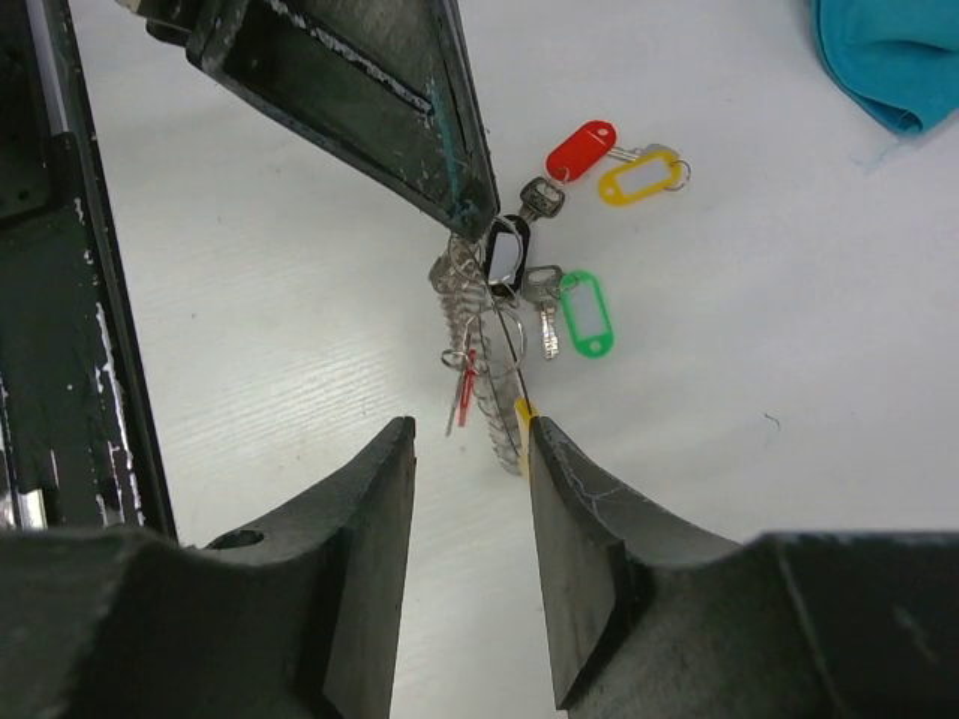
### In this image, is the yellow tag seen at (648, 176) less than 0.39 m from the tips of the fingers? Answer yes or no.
yes

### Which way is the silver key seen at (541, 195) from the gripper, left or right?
I'd say right.

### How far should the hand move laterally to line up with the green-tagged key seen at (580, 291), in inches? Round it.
It comes to 2 in right.

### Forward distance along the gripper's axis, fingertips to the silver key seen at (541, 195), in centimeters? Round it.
Around 20 cm forward.

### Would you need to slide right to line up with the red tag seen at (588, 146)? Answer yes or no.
yes

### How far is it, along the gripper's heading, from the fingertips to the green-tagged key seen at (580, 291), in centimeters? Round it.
Around 15 cm forward.

